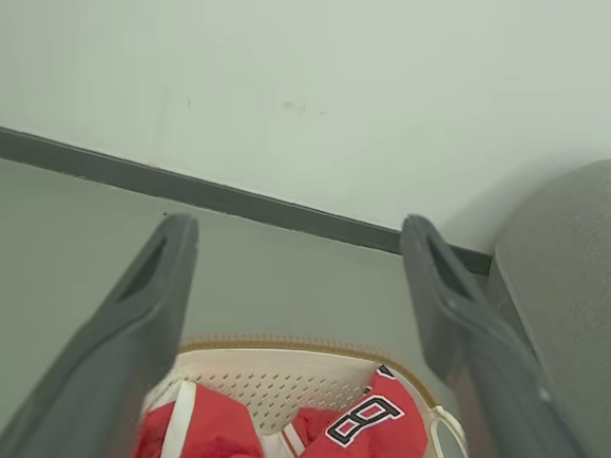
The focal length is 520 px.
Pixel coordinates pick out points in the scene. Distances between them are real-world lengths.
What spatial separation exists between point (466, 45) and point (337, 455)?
47.2cm

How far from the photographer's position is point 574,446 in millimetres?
66

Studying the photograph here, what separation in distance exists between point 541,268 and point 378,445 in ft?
1.143

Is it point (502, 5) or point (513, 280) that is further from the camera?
point (513, 280)

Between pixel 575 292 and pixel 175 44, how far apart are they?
0.560m

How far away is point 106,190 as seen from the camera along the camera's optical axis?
714 millimetres

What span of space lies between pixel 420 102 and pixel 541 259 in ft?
0.858

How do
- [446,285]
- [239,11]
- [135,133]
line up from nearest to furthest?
[446,285]
[239,11]
[135,133]

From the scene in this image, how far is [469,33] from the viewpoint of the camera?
587mm

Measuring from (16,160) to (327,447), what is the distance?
55.2 centimetres

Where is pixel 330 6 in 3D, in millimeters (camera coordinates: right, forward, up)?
(30, 562, 249)

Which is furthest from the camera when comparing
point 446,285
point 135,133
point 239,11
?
point 135,133

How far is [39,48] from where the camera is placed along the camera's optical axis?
22.84 inches

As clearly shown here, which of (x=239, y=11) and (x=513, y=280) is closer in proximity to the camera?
(x=239, y=11)

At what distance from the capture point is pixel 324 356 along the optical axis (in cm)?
49.4

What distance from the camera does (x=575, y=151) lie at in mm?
710

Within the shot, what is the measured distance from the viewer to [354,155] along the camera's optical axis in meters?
0.709

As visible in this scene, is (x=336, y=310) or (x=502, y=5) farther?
(x=336, y=310)

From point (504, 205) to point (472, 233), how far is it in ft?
0.237

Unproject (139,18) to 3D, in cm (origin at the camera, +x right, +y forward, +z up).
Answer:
(-18.5, 56.2, 23.8)

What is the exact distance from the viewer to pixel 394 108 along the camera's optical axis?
0.658 meters

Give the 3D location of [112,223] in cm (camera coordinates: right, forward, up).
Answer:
(-25.8, 68.1, 0.8)

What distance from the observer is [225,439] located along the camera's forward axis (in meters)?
0.435
